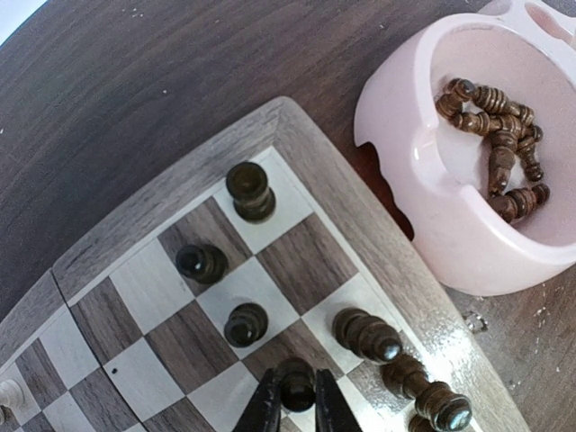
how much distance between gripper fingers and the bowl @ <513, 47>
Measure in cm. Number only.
20.4

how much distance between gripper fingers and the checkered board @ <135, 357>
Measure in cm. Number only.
7.2

